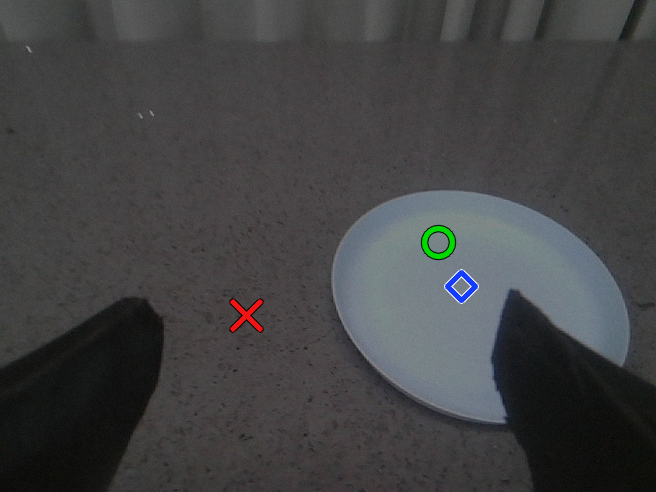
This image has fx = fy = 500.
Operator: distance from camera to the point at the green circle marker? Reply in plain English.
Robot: 14.9 inches from the camera.
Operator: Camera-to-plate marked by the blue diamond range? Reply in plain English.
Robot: 13.7 inches or so.
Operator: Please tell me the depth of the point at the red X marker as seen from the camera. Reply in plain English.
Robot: That's 12.8 inches.
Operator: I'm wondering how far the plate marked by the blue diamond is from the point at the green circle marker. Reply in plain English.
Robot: Best guess: 1.7 inches.
